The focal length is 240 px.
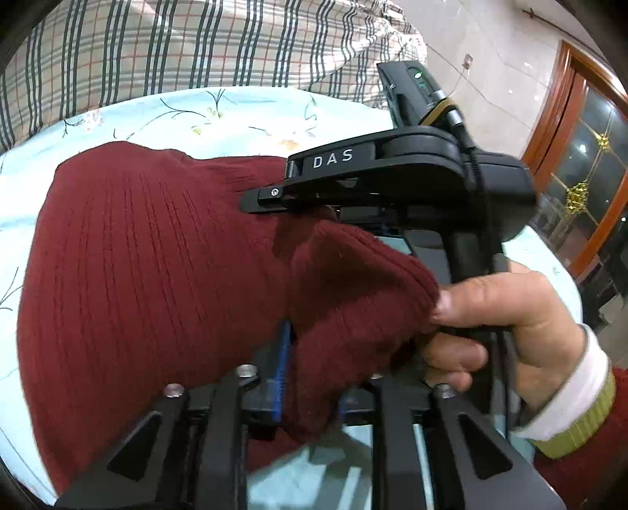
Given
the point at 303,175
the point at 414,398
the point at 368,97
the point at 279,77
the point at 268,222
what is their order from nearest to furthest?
the point at 414,398, the point at 303,175, the point at 268,222, the point at 279,77, the point at 368,97

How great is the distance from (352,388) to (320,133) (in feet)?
1.20

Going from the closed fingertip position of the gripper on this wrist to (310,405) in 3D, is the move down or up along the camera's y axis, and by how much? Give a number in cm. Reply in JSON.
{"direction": "down", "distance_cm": 2.6}

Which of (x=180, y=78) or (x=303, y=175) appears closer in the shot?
(x=303, y=175)

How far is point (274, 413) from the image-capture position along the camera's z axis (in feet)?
0.21

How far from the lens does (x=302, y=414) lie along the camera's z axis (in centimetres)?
9.3

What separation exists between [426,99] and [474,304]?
10.9 cm

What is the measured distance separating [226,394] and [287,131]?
1.144 ft

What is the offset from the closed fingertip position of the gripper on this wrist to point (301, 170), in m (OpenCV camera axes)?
(-0.003, -0.077, -0.027)

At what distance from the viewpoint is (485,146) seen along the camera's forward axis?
48.23 inches

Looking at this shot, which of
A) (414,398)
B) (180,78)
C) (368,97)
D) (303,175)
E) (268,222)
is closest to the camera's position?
(414,398)

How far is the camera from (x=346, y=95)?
46.9 cm

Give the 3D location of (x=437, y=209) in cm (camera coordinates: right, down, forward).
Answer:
(5.8, -2.5, 9.8)

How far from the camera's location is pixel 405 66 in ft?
0.34

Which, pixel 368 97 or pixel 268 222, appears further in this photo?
pixel 368 97

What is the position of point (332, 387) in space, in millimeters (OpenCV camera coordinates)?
(9, 48, 85)

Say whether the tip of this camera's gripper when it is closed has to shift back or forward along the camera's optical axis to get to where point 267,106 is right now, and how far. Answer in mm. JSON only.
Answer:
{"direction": "forward", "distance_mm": 213}

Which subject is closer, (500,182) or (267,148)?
(500,182)

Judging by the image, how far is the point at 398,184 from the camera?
0.09m

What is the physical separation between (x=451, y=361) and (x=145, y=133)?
39.4 cm

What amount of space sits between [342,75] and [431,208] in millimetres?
526

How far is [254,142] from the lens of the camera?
28.7 centimetres

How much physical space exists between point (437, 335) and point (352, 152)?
0.10 metres

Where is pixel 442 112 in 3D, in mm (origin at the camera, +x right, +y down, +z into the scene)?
(66, -75, 89)

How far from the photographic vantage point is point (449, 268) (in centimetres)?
10.7

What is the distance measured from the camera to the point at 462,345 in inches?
3.82

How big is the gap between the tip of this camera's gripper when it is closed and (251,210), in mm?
74
